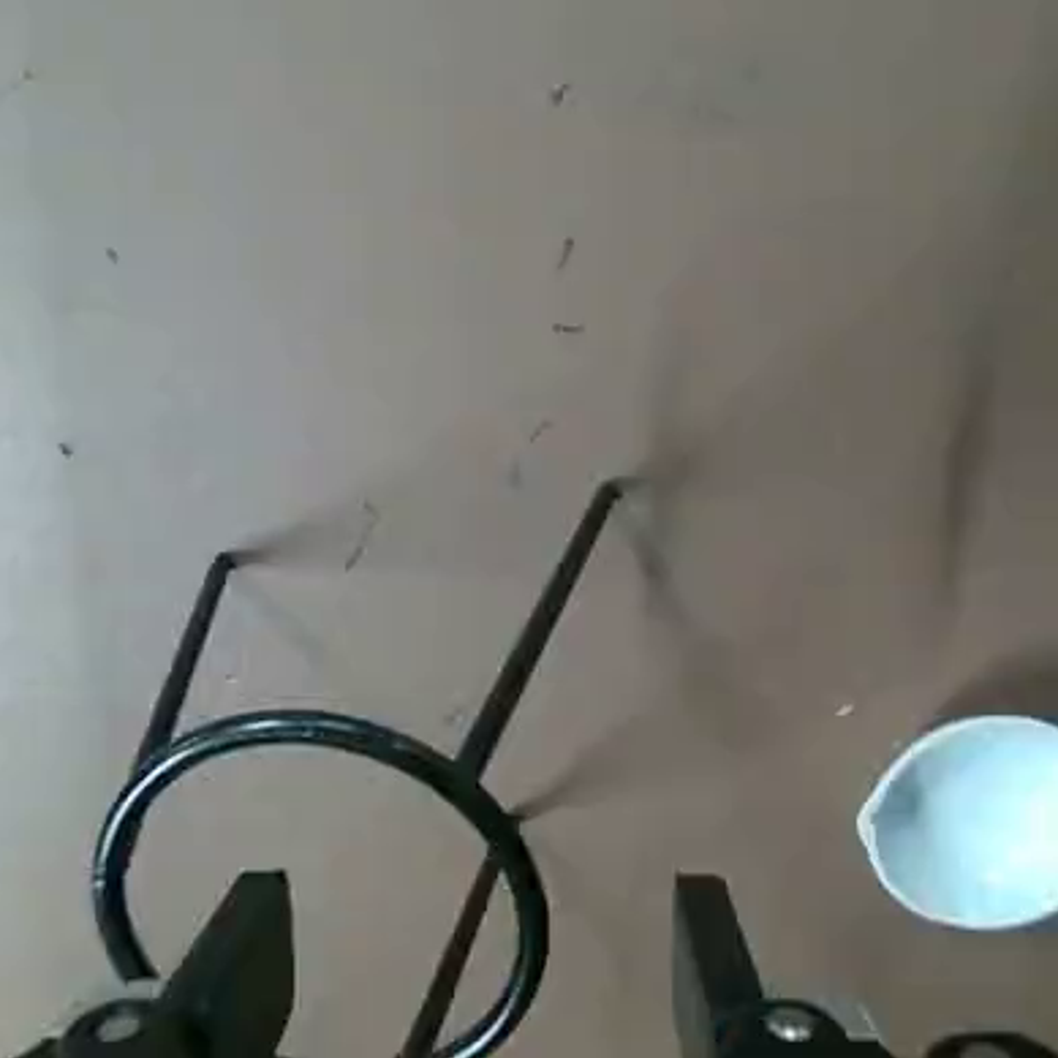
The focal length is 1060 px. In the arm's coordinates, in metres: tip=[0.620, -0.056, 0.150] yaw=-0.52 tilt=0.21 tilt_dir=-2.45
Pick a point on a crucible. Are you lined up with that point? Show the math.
Crucible: at (994, 822)
Spot straight below the gripper: (505, 825)
Gap right in the picture ≈ 0.125 m
Gap up in the picture ≈ -0.067 m
Picture right, in the arm's axes = (cos(yaw), sin(yaw)) = (cos(-0.52), sin(-0.52)) = (0.868, -0.497)
Picture up, in the arm's axes = (-sin(yaw), cos(yaw)) = (0.497, 0.868)
Move = gap right × picture right + gap up × picture up = 0.125 × (0.868, -0.497) + (-0.067) × (0.497, 0.868) = (0.075, -0.120) m
Goal = tip + move = (0.620, -0.056) + (0.075, -0.120) = (0.695, -0.176) m
Distance to move = √(0.075² + (-0.120)²) = 0.142 m
Lined up (within 0.02 m)? 0.142 ≥ 0.02, so no
